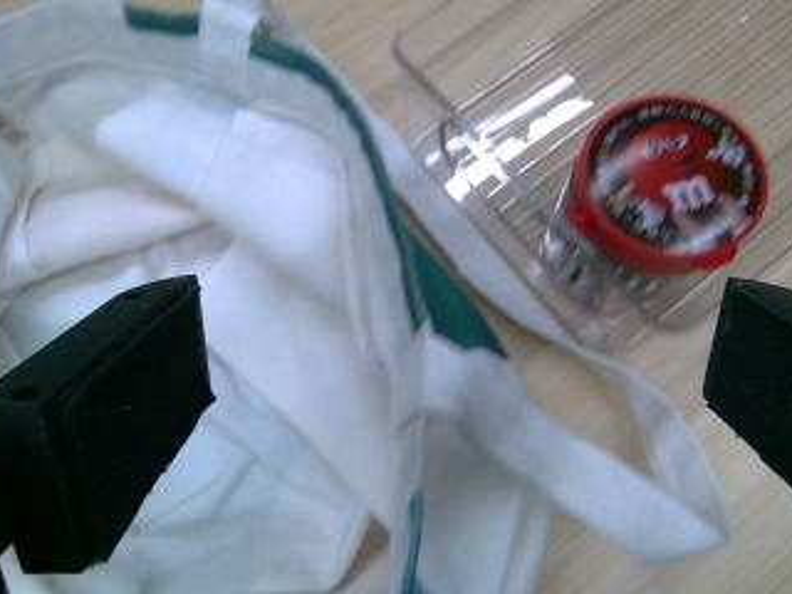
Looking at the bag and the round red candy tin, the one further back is the bag.
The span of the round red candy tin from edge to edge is 63 millimeters.
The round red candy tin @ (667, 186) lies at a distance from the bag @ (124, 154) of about 233 millimeters.
